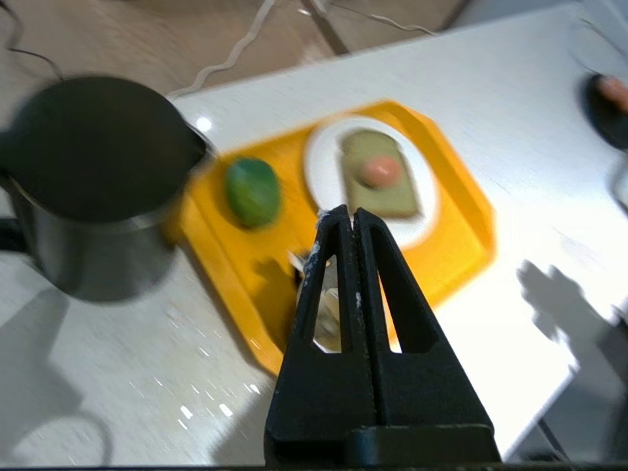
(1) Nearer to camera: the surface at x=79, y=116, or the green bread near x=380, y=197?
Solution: The surface at x=79, y=116
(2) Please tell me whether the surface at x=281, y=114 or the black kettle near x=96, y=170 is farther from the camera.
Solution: The surface at x=281, y=114
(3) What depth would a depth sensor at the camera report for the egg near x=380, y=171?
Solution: 562 mm
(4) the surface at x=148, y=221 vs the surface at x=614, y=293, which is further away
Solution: The surface at x=614, y=293
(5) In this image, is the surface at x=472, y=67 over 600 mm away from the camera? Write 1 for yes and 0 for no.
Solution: 1
